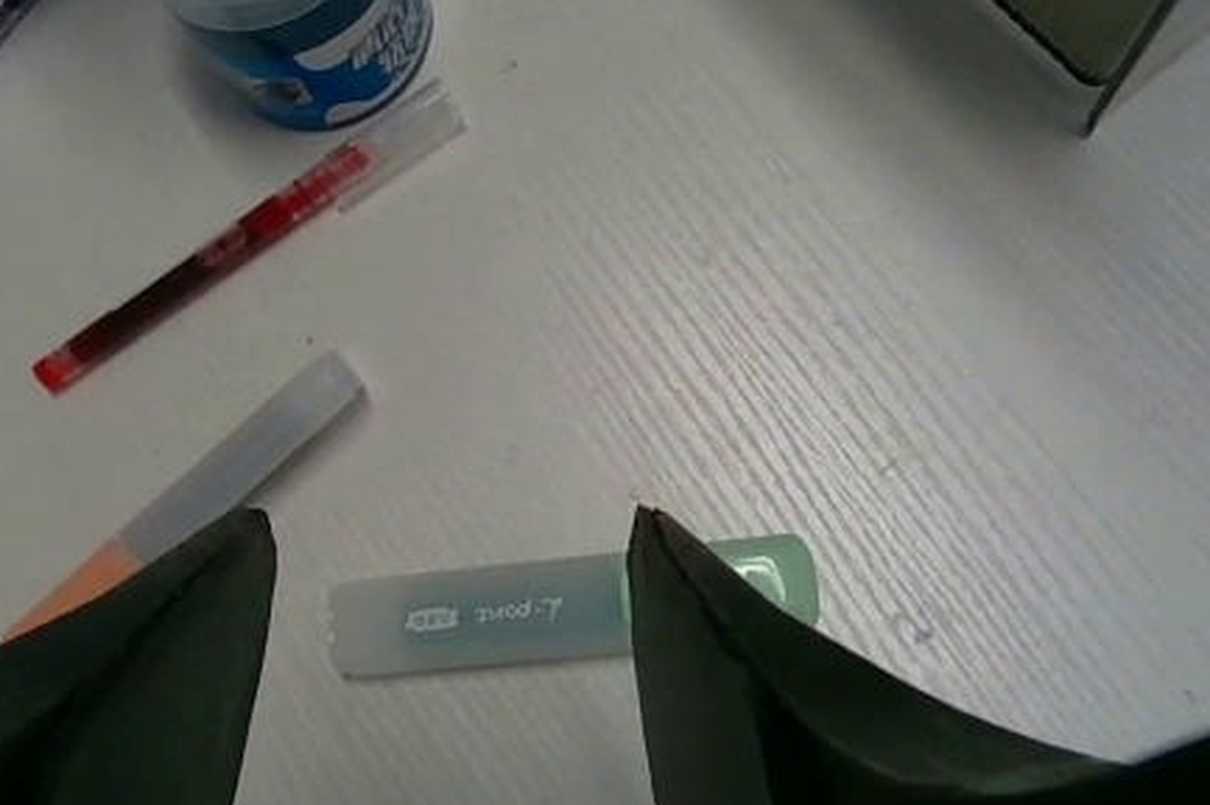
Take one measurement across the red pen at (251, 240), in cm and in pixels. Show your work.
True span ≈ 14.0 cm
Edges: (44, 384), (451, 102)
Span in the image = √((451 − 44)² + (384 − 102)²) = 495 px
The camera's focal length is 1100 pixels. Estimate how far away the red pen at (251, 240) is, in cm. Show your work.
Distance from the camera = focal length × true span ÷ span in the image = 1100 × 14.0 ÷ 495 = 31.1 cm
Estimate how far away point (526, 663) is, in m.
0.272
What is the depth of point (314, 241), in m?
0.311
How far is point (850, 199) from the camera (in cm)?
28.5
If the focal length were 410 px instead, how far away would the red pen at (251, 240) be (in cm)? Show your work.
Distance from the camera = focal length × true span ÷ span in the image = 410 × 14.0 ÷ 495 = 11.6 cm
